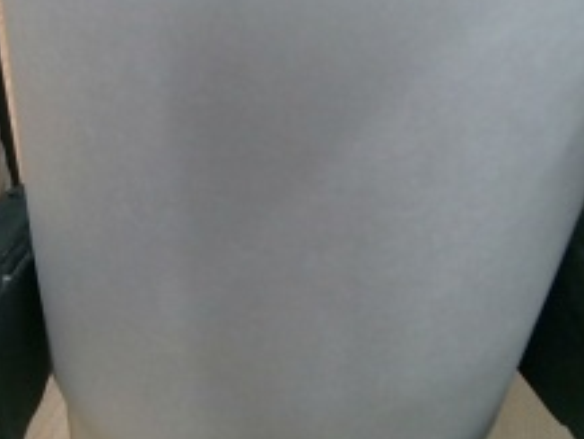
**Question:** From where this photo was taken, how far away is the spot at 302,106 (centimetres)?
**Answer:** 4.5 cm.

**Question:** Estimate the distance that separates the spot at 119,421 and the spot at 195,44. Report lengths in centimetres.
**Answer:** 4.7 cm.

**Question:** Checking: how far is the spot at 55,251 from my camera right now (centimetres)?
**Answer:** 6.2 cm.

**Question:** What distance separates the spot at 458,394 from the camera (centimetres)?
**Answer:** 6.9 cm.

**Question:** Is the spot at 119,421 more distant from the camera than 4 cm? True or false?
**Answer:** True.

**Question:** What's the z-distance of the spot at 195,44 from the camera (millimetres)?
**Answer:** 43 mm.

